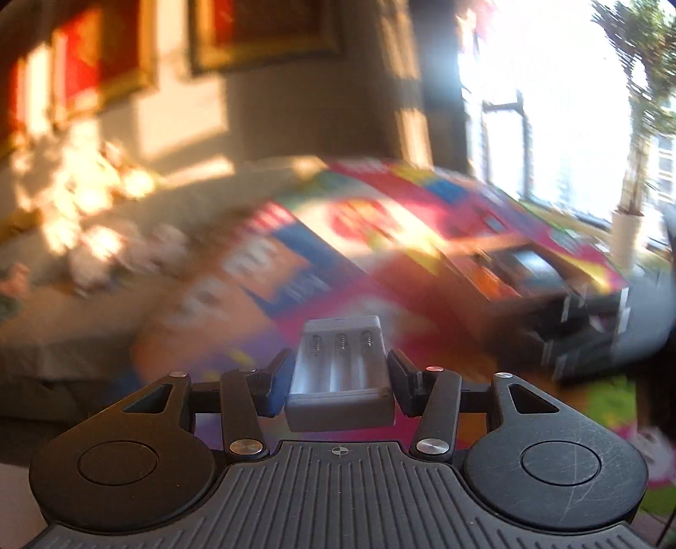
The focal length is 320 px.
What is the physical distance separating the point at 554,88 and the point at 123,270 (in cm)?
330.5

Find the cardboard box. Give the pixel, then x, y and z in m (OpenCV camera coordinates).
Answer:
(528,270), at (0.291, -0.011, 0.422)

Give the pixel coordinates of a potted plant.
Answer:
(630, 228)

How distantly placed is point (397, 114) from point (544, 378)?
1.06 m

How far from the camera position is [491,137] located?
298.2 cm

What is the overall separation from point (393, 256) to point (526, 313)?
281mm

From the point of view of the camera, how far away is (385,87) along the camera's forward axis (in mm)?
1065

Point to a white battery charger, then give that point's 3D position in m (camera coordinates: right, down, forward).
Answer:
(340,372), at (0.001, 0.041, 0.133)

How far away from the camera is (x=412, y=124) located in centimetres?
107.4

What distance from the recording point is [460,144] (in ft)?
4.07

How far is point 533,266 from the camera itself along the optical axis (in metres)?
0.43

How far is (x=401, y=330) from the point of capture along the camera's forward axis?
1.374 ft

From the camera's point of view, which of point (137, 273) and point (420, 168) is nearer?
point (420, 168)

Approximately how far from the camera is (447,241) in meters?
0.61

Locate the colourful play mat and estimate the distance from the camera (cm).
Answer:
(296, 270), 51.5 cm

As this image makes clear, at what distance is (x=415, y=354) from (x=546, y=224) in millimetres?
594

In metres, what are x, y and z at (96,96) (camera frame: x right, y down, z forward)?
(-1.233, -0.927, 1.044)

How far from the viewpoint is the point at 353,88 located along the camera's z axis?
52.28 inches

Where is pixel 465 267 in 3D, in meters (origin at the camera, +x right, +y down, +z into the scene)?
(0.202, -0.016, 0.474)

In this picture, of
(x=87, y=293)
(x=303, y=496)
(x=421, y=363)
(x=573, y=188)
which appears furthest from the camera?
(x=573, y=188)

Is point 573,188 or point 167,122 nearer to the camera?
point 167,122
